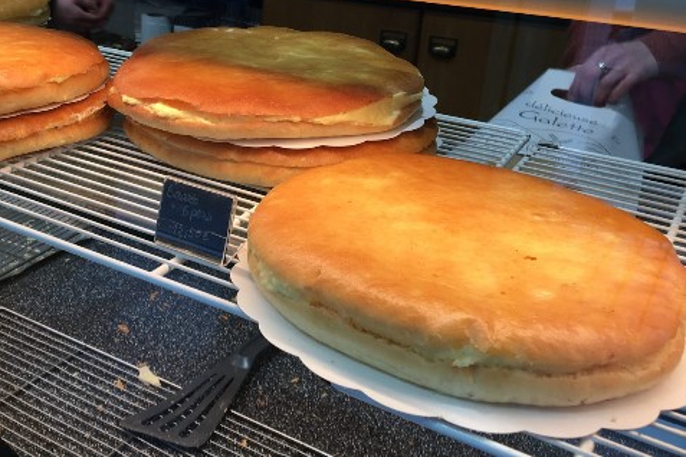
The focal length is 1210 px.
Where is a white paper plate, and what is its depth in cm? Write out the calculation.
Location: (343, 141)
Edges: (213, 141), (435, 112)
Apparent span = sqrt((435 - 213)^2 + (141 - 112)^2) = 224 px
Actual span ≈ 17.2 cm
Depth = focal length * actual span / apparent span = 1210 * 17.2 / 224 = 92.9 cm
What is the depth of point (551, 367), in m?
0.658
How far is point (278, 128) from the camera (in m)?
0.852
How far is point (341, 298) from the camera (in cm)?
69.4
